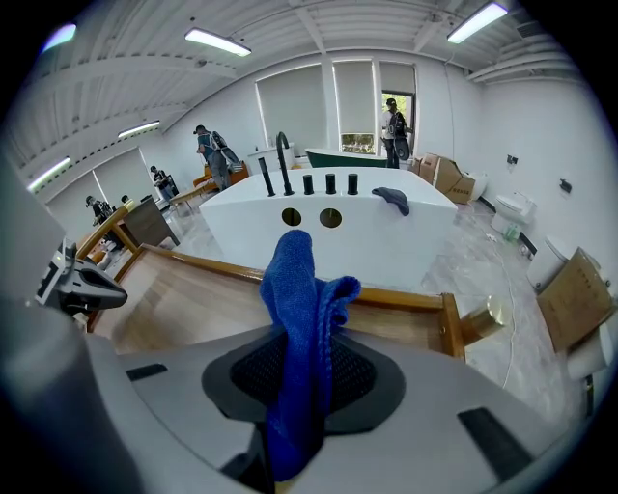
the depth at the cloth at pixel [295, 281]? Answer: about 10.4 cm
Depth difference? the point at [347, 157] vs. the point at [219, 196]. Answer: about 81.6 cm
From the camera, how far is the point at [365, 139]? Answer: about 259.0 cm
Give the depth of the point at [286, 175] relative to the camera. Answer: about 62.7 cm
